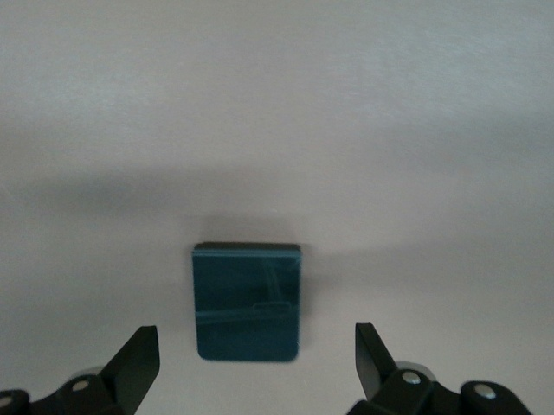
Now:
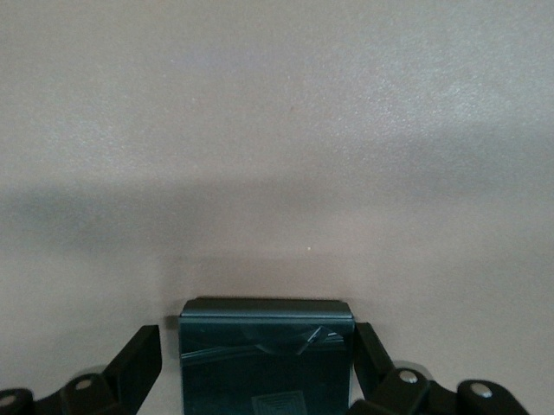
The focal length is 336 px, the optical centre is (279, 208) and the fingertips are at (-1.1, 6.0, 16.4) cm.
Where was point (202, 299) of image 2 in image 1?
[207, 243]
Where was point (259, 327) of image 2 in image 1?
[241, 259]
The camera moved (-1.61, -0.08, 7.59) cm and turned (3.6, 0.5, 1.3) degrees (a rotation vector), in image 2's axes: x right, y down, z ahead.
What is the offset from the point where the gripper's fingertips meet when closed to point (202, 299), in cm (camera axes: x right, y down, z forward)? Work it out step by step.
Same point in image 1: (207, 243)
Lens distortion: small
Corrected for the turn = (207, 243) rotated by (-3.6, -0.5, -1.3) degrees = (204, 266)
Shift in y = 266 − 299 = -33 px
Pixels from centre = 266 − 208 = 58 px
Depth = (focal length × move down − pixels from centre × move ahead) ÷ shift = (336 × (-0.08) − 58 × 7.59) ÷ (-33) = (-26.88 − 440.22) ÷ (-33) = -467.1 ÷ (-33) = 14.2 cm
Right of the camera = (x − centre x) × depth ÷ focal length = (202 − 279) × 14.2 ÷ 336 = -3.3 cm
Down from the camera = (y − centre y) × depth ÷ focal length = (299 − 208) × 14.2 ÷ 336 = 3.8 cm
From the fingertips = (right, down, depth) − fingertips = (-3.3, 3.8, 14.2) − (-1.1, 6.0, 16.4) = (-2.2, -2.2, -2.2) cm
Between the fingers? no
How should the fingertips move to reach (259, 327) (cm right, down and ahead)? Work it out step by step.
Same point in image 1: (241, 259)
Lens distortion: small
Corrected for the turn = (241, 259) rotated by (-3.6, -0.5, -1.3) degrees = (239, 282)
Shift in y = 282 − 327 = -45 px
Pixels from centre = 282 − 208 = 74 px
Depth = (focal length × move down − pixels from centre × move ahead) ÷ shift = (336 × (-0.08) − 74 × 7.59) ÷ (-45) = (-26.88 − 561.66) ÷ (-45) = -588.54 ÷ (-45) = 13.1 cm
Right of the camera = (x − centre x) × depth ÷ focal length = (259 − 279) × 13.1 ÷ 336 = -0.8 cm
Down from the camera = (y − centre y) × depth ÷ focal length = (327 − 208) × 13.1 ÷ 336 = 4.6 cm
From the fingertips = (right, down, depth) − fingertips = (-0.8, 4.6, 13.1) − (-1.1, 6.0, 16.4) = (0.3, -1.4, -3.3) cm
Between the fingers? maybe
